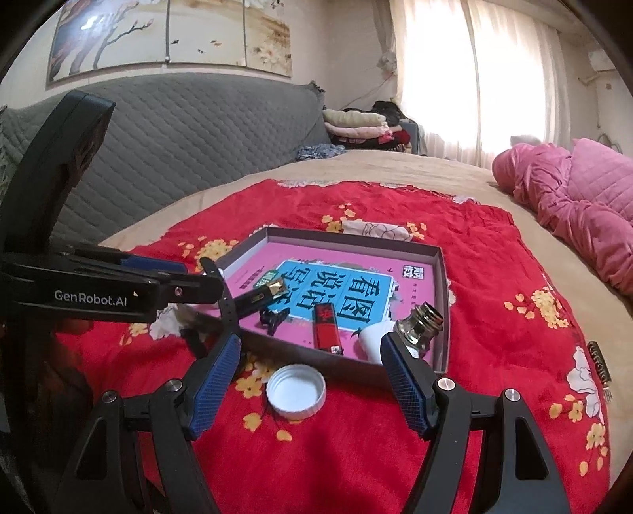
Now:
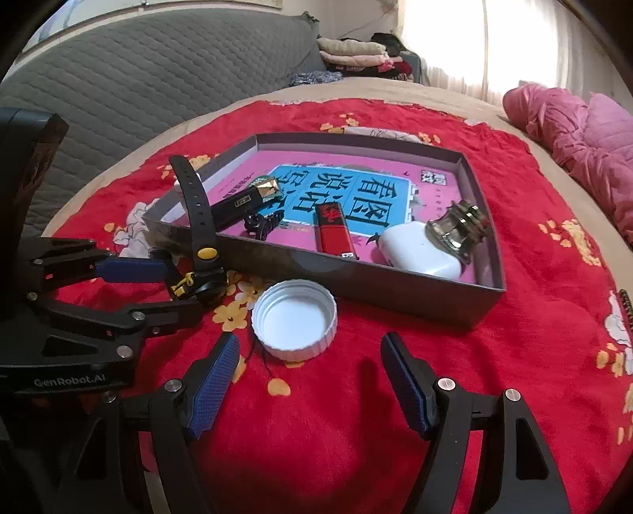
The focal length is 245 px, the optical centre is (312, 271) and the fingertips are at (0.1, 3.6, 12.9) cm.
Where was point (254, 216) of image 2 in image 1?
[267, 312]
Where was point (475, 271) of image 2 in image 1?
[434, 355]
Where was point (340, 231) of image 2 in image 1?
[331, 329]
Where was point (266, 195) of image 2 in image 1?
[276, 293]
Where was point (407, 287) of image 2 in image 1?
[375, 372]
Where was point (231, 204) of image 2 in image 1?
[248, 300]
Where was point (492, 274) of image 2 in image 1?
[442, 359]
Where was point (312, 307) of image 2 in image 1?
[308, 383]
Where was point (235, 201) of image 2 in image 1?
[252, 298]
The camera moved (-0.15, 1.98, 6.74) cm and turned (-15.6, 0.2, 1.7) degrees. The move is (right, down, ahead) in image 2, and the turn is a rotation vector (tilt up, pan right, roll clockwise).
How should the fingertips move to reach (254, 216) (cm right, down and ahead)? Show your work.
Same point in image 1: (267, 312)
Lens distortion: too large to triangulate
Depth by eye ≈ 18.8 cm
Right of the camera ≈ -4.6 cm
Down from the camera ≈ -4.3 cm
Offset = (right, down, depth) - fingertips = (-4.6, -4.3, 18.8) - (0.1, 3.6, 12.9) = (-4.7, -7.9, 5.9) cm
Is that point where the fingertips would close? no
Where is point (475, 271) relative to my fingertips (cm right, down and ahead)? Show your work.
Same point in image 1: (434, 355)
Lens distortion: too large to triangulate
Depth by eye ≈ 14.8 cm
Right of the camera ≈ 11.8 cm
Down from the camera ≈ 0.0 cm
Offset = (right, down, depth) - fingertips = (11.8, 0.0, 14.8) - (0.1, 3.6, 12.9) = (11.7, -3.6, 1.9) cm
Is that point where the fingertips would close? no
